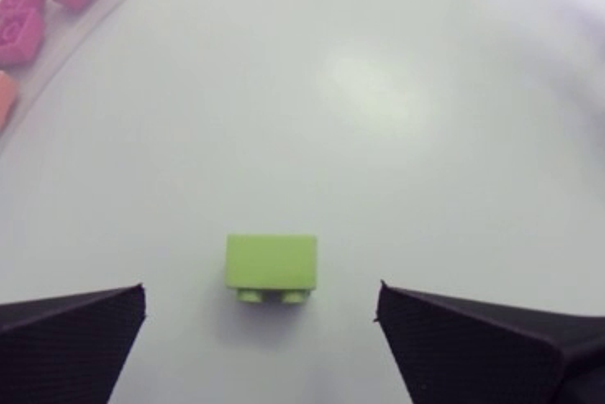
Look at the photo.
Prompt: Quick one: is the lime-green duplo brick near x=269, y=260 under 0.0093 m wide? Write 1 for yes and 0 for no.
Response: 0

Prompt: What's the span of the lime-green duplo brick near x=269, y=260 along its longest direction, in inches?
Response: 1.2 in

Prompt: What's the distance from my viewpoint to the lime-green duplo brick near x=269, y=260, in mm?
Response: 127 mm

